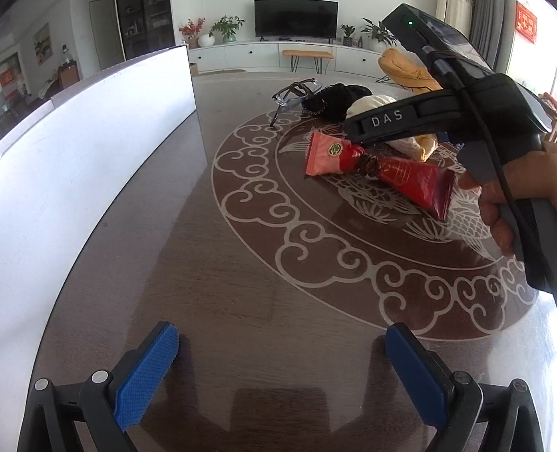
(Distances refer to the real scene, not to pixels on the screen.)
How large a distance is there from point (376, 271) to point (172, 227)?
0.442 feet

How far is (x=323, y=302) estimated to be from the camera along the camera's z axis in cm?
12.1

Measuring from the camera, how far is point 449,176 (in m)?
0.146

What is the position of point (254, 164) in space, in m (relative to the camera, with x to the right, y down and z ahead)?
(-0.020, -0.053, 0.205)

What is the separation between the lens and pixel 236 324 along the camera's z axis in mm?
113

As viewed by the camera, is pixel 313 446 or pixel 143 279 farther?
pixel 143 279

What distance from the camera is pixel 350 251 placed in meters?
0.143

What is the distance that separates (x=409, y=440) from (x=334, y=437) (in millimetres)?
39

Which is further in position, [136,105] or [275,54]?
[275,54]

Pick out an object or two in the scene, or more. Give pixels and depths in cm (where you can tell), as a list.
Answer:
- tall white panel [74, 156]
- dark round table [246, 277]: 13.2 cm
- red snack packet [414, 182]: 16.1 cm

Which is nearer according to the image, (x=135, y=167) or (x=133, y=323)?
(x=133, y=323)

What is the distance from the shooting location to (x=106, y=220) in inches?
6.52

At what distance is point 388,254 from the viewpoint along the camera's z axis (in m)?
0.141

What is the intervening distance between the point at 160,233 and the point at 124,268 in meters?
0.035

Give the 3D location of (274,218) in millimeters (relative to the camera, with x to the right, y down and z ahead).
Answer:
(-2, -5, 161)

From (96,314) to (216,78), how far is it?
1.627 feet

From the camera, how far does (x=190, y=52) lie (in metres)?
2.267

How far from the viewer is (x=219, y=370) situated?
9.7 cm
